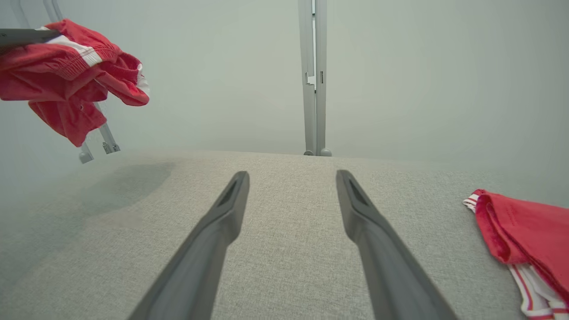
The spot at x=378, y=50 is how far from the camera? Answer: about 0.611 m
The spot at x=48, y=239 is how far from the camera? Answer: about 0.307 m
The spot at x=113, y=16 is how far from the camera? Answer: about 0.786 m
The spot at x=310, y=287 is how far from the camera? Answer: about 0.214 m
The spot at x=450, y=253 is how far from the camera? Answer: about 0.232 m
